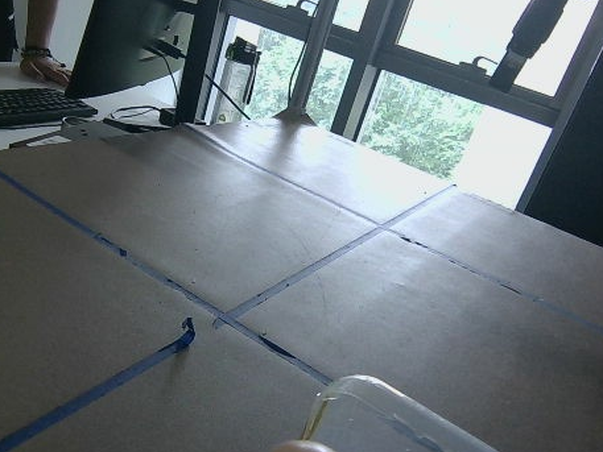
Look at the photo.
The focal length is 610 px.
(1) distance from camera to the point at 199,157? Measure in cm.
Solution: Approximately 96.5 centimeters.
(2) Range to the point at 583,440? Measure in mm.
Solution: The camera is 568 millimeters from the point at 583,440.
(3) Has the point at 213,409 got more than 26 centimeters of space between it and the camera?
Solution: yes
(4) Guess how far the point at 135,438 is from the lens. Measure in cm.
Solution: It's about 40.5 centimeters away.
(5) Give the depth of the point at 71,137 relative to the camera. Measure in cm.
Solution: It's roughly 98.0 centimeters from the lens.
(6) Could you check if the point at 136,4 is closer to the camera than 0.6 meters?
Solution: no
